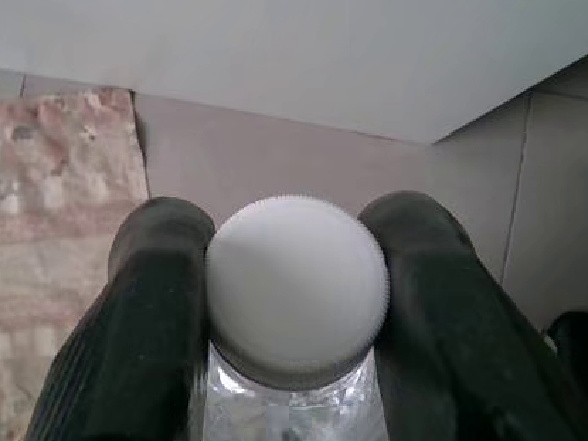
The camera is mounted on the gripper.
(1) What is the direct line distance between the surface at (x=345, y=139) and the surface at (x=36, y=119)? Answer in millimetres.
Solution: Close to 360mm.
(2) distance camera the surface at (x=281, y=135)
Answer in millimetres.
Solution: The camera is 651mm from the surface at (x=281, y=135).
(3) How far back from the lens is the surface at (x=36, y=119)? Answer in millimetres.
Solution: 646mm from the camera.
